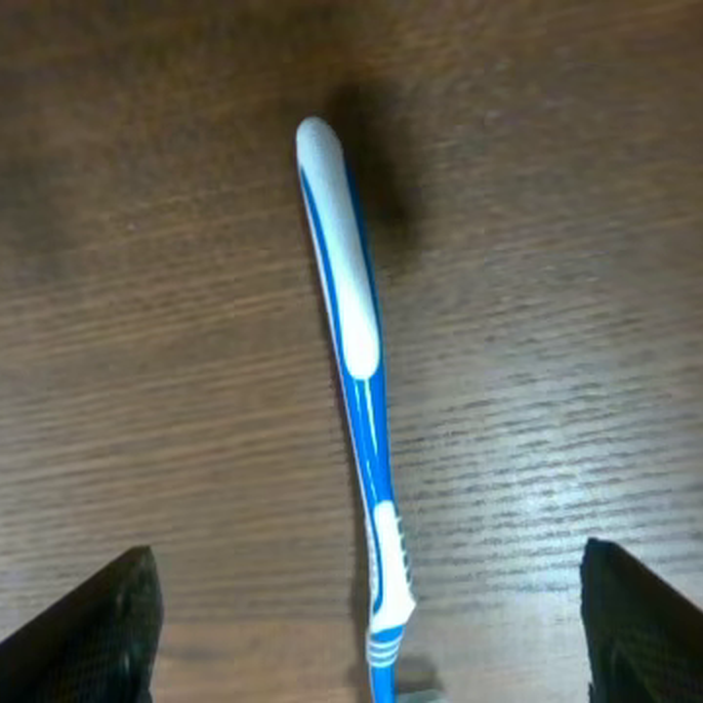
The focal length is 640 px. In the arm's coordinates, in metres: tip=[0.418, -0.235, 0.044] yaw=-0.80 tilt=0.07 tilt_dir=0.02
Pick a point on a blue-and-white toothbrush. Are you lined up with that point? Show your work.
Blue-and-white toothbrush: at (344, 262)
Going straight down, the gripper lands at: (345, 437)
Offset right in the image ≈ -0.001 m
Offset up in the image ≈ 0.040 m
Image right, in the arm's axes = (cos(yaw), sin(yaw)) = (cos(-0.80), sin(-0.80)) = (0.697, -0.717)
Image up, in the arm's axes = (-sin(yaw), cos(yaw)) = (0.717, 0.697)
Move = offset right * image right + offset up * image up = -0.001 * (0.697, -0.717) + 0.040 * (0.717, 0.697) = (0.028, 0.029) m
Target = tip + move = (0.418, -0.235) + (0.028, 0.029) = (0.446, -0.206) m
Length of the move = sqrt(0.028^2 + 0.029^2) = 0.040 m
Lined up (within 0.02 m)? 0.040 >= 0.02, so no
